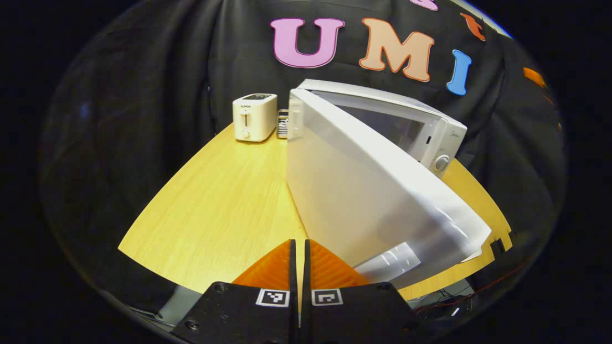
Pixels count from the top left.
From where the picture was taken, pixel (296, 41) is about 0.554m away.
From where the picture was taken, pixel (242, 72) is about 0.655m away.
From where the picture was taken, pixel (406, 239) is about 0.095m away.
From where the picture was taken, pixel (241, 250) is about 0.267m away.
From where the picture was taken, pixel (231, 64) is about 0.621m away.
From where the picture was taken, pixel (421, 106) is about 0.340m away.
